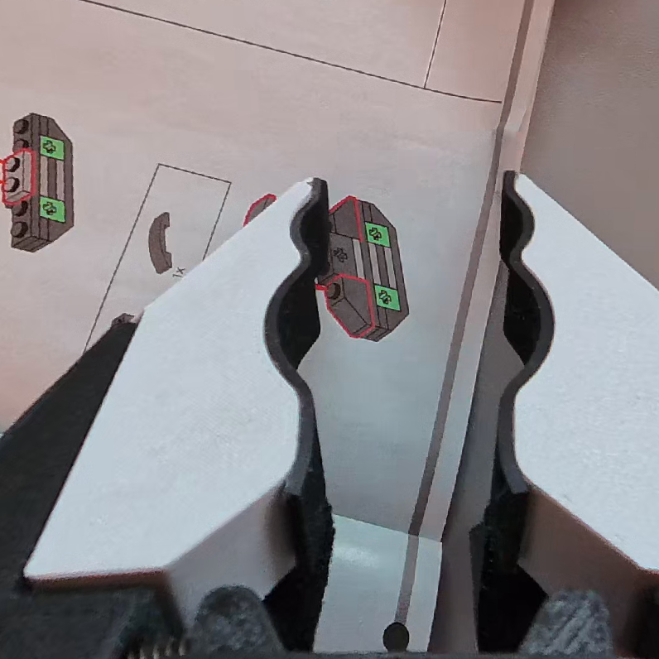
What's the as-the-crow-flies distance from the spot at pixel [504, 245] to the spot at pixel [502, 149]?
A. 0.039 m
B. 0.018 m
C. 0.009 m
A
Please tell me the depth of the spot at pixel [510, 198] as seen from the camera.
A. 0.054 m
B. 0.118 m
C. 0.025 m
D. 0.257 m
B
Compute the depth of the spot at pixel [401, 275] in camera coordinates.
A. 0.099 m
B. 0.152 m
B
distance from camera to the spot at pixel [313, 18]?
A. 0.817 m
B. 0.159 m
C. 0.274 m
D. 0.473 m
B
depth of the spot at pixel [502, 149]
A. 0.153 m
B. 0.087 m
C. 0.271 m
A
